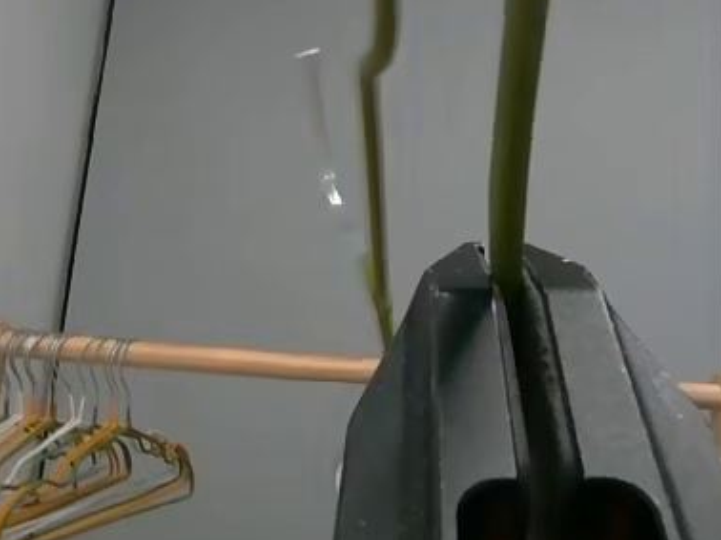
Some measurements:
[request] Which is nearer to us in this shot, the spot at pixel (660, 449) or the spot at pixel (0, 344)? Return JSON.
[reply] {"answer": "spot at pixel (660, 449)"}
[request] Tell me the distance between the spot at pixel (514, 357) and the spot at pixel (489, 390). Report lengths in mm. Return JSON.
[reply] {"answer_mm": 9}
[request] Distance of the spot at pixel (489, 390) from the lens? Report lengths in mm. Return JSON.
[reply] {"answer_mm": 68}
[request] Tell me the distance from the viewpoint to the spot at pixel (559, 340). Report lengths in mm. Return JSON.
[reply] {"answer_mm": 72}
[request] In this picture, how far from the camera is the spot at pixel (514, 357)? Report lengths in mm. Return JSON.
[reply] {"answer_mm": 76}
